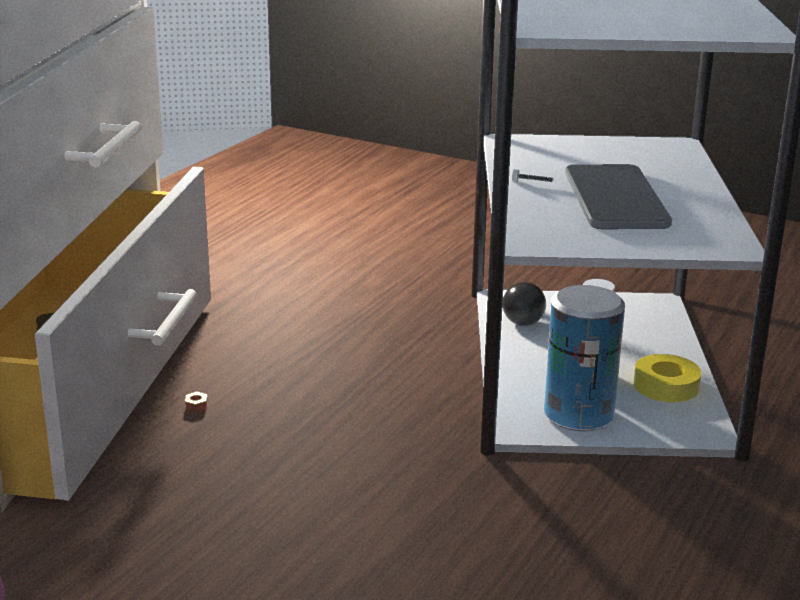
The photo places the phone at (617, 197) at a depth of 1.172 m.
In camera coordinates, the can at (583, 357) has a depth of 1.130 m.
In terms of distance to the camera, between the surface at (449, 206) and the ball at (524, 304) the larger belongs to the surface at (449, 206).
